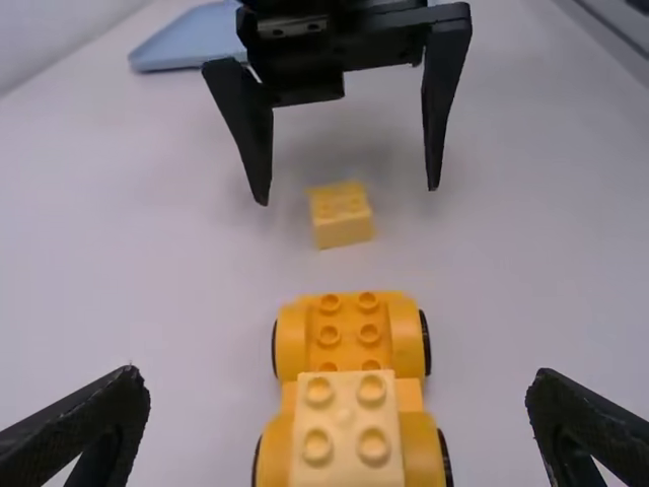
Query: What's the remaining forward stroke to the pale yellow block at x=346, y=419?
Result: Roughly 1.3 centimeters
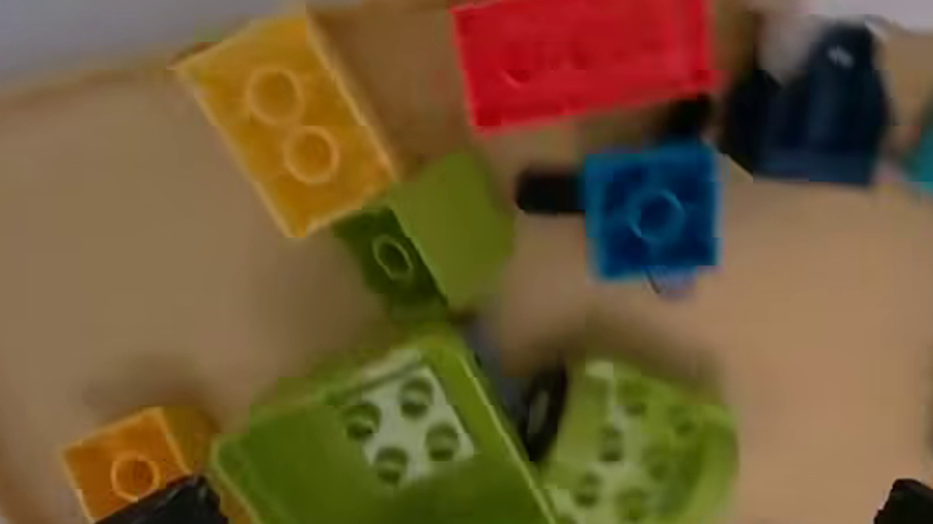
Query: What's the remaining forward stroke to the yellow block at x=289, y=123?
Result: Roughly 9.4 centimeters
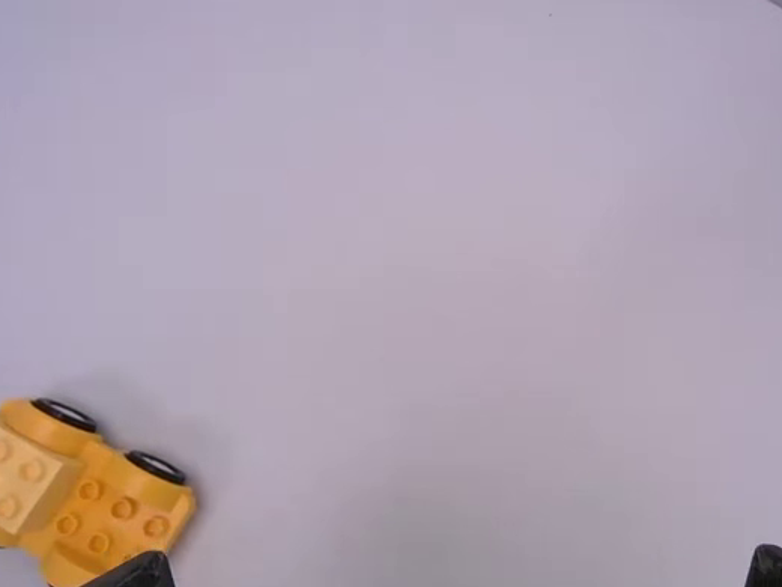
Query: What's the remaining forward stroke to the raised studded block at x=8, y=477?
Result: Roughly 11.7 centimeters
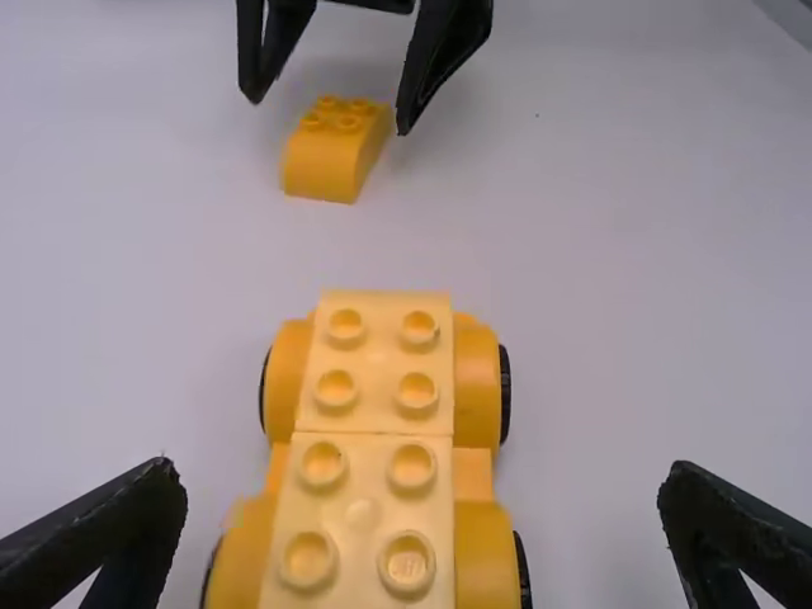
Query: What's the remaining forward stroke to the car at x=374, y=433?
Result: Roughly 0.7 centimeters
